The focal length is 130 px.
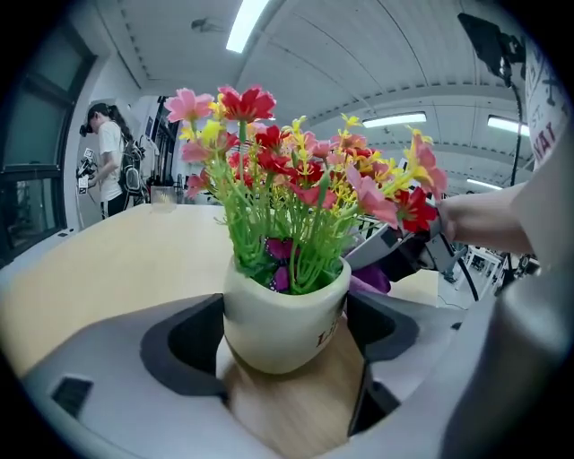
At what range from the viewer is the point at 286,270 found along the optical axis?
0.312ft

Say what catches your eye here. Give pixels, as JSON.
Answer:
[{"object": "flower pot", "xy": [282, 316]}]

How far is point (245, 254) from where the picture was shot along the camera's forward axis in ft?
0.310

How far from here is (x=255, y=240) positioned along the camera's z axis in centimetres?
9.4

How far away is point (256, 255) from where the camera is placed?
9.4 centimetres

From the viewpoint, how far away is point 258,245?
0.094 meters

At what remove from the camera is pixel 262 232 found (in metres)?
0.094

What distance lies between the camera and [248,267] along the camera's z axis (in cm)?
9.4

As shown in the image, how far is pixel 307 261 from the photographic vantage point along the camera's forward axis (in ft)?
0.317
